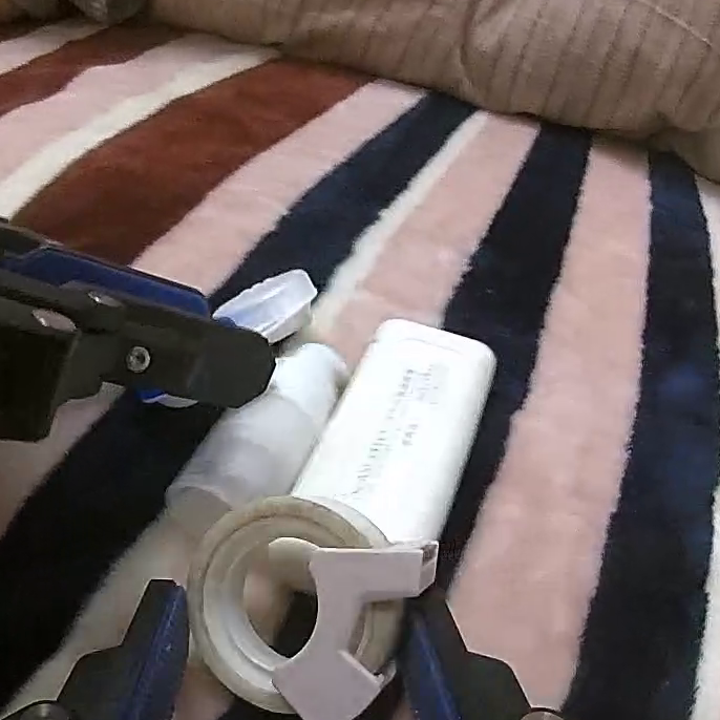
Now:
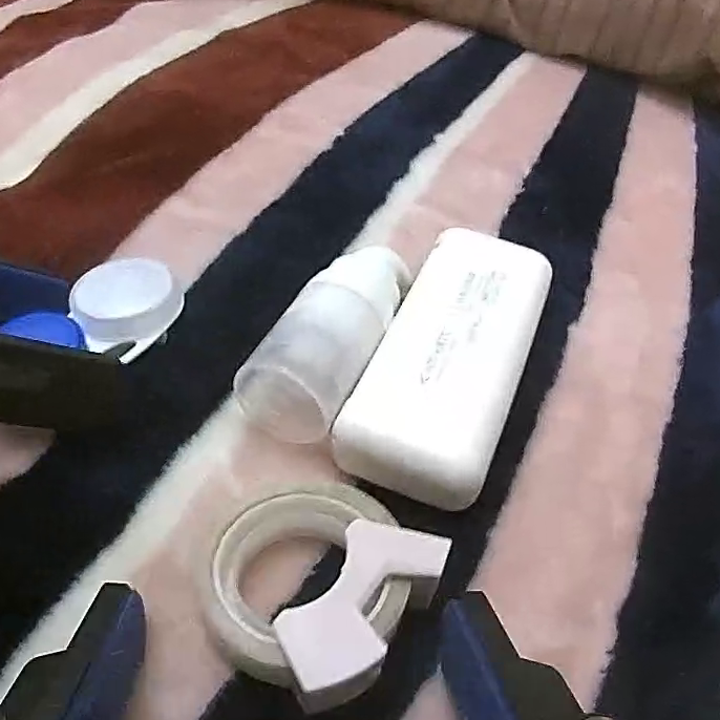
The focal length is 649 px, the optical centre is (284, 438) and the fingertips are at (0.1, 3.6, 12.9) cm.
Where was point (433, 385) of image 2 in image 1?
[370, 491]
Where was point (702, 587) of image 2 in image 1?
[646, 682]
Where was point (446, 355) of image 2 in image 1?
[383, 457]
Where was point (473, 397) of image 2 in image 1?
[412, 501]
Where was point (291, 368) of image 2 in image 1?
[220, 486]
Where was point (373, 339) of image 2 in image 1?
[308, 443]
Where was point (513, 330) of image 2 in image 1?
[453, 427]
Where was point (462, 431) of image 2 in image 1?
[402, 534]
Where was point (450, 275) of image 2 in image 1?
[388, 373]
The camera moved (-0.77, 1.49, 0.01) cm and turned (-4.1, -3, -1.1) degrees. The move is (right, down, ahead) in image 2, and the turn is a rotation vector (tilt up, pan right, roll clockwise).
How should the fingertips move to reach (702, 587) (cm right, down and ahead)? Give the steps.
Match in image 1: (646, 682)
Lens distortion: too large to triangulate
Depth by eye ≈ 12.5 cm
Right of the camera ≈ 9.7 cm
Down from the camera ≈ 3.5 cm
From the fingertips = (right, down, depth) - fingertips = (9.7, 3.5, 12.5) - (0.1, 3.6, 12.9) = (9.6, -0.1, -0.4) cm
Would the fingertips close on that exact spot? no
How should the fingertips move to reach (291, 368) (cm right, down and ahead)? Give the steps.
Match in image 1: (220, 486)
Lens distortion: small
Without the rotation = (220, 486) rotated by (4.1, 3, 1.1) degrees = (254, 438)
Shift in y = 438 - 368 = 70 px
Pixels from centre = 438 - 438 = 0 px
Depth = (focal length * move down - pixels from centre * move ahead) / shift = (649 * 1.49 - 0 * 0.01) / 70 = (967.01 - 0) / 70 = 967.01 / 70 = 13.8 cm
Right of the camera = (x - centre x) * depth / focal length = (291 - 284) * 13.8 / 649 = 0.1 cm
Down from the camera = (y - centre y) * depth / focal length = (368 - 438) * 13.8 / 649 = -1.5 cm
From the fingertips = (right, down, depth) - fingertips = (0.1, -1.5, 13.8) - (0.1, 3.6, 12.9) = (0.0, -5.1, 0.9) cm
Would the fingertips close on that exact spot? no
